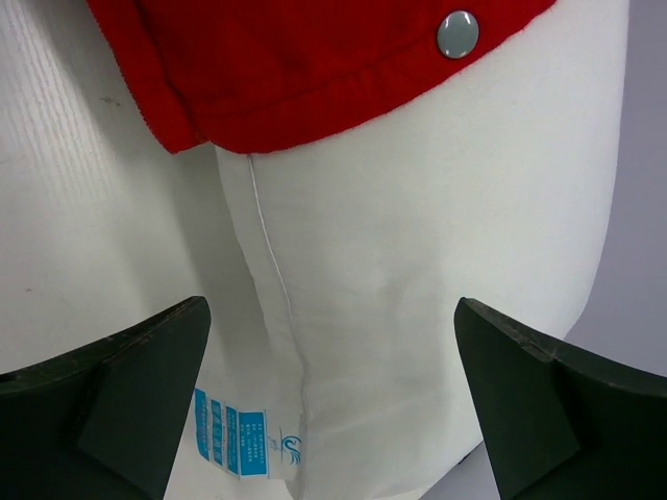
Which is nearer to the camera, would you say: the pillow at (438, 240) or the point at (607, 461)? The point at (607, 461)
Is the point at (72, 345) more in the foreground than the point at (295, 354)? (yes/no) No
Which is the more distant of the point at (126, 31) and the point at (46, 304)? The point at (46, 304)
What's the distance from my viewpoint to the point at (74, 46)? 22.6 cm
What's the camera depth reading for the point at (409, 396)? 19.9 cm
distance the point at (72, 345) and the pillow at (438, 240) 22.5 cm
